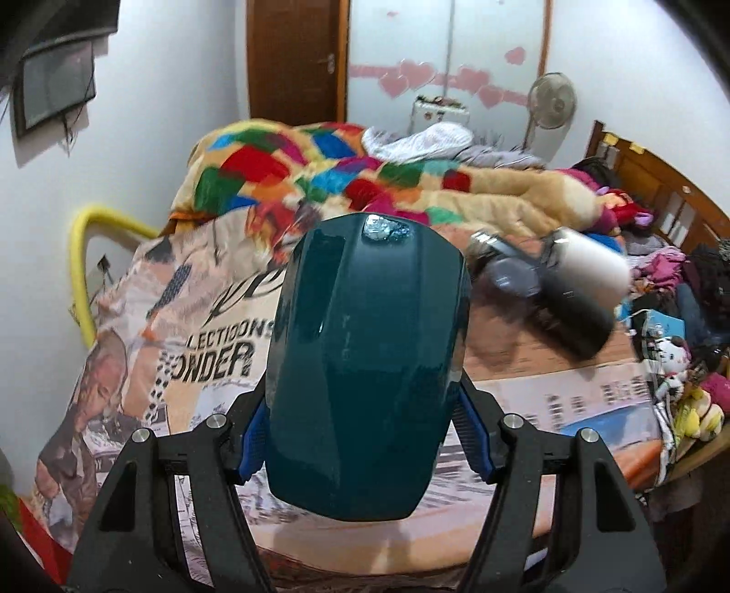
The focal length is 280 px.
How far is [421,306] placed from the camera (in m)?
0.08

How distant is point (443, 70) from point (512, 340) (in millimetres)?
2083

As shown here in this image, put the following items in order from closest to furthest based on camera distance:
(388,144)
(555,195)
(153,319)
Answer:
(153,319), (555,195), (388,144)

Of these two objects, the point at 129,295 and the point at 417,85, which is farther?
the point at 417,85

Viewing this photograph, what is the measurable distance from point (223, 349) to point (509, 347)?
0.32 m

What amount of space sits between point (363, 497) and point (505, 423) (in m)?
0.05

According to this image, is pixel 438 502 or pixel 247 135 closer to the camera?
pixel 438 502

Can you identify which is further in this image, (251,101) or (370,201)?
(251,101)

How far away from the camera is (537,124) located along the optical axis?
51.96 inches

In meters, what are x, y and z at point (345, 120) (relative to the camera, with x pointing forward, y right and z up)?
(1.767, -0.155, 1.266)

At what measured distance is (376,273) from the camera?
0.08 m

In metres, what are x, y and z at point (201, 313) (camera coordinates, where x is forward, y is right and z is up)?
(0.407, -0.272, -0.032)

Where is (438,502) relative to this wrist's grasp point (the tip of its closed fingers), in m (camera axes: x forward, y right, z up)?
(0.044, 0.058, -0.132)

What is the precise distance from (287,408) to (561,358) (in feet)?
1.03

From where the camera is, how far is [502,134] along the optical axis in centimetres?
177.6

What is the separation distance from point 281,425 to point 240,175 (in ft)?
2.12

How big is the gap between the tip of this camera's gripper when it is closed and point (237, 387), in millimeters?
175

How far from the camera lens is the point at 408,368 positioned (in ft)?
0.23

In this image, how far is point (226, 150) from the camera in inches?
23.91

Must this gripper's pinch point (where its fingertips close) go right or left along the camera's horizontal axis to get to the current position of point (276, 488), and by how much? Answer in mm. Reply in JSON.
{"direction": "left", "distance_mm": 28}

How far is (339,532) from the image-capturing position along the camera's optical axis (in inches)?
6.20

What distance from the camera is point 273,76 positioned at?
1905mm

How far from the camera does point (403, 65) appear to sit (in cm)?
147.9

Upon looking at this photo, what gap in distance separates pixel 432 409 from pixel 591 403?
292 mm

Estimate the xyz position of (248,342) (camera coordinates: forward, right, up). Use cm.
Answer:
(27.5, -12.4, -5.1)

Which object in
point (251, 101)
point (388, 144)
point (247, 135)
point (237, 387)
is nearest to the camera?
point (237, 387)

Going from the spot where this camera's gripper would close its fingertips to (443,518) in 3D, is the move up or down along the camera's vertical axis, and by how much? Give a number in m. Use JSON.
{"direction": "down", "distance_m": 0.144}
